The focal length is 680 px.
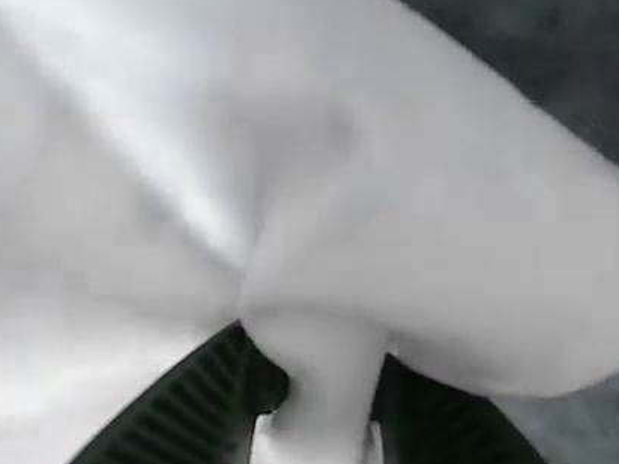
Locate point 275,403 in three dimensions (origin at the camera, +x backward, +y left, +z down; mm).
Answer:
(-120, 6, 30)

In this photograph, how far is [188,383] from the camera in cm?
10.9

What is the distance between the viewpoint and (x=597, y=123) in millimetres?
112

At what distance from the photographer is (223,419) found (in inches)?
4.05

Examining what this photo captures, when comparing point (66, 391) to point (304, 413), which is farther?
point (66, 391)

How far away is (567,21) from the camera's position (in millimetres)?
104

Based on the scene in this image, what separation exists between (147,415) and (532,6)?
8.5 centimetres

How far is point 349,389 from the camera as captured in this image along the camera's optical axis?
121 mm

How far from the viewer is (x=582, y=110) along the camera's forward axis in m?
0.111

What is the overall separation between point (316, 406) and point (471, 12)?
0.073 m

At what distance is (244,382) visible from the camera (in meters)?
0.111

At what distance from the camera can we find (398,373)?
0.380ft

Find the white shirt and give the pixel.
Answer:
[367,162]

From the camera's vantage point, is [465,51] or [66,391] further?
[66,391]

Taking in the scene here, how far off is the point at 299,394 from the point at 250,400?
1.6 centimetres

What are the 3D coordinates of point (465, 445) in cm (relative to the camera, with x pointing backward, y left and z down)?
(-9.6, -2.2, 3.1)

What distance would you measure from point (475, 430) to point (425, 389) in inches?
0.51
